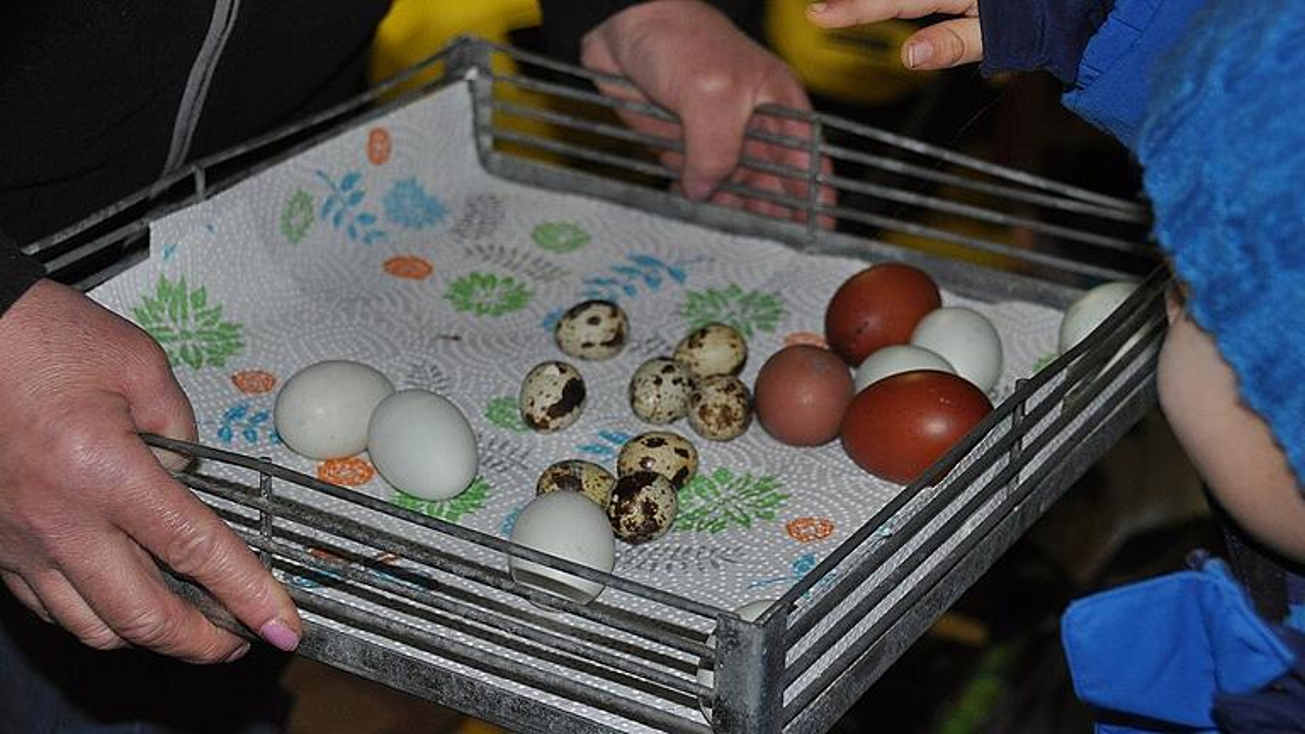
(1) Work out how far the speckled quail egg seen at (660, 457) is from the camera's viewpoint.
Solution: ~42.2in
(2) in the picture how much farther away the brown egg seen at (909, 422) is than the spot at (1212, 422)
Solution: ~7.7in
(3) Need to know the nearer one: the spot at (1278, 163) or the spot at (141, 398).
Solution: the spot at (1278, 163)
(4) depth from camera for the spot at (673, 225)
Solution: ~49.3in
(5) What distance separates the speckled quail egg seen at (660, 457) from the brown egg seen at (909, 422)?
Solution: ~3.7in
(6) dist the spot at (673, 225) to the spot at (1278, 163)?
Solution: ~18.6in
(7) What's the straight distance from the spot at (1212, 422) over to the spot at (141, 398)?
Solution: ~14.5in
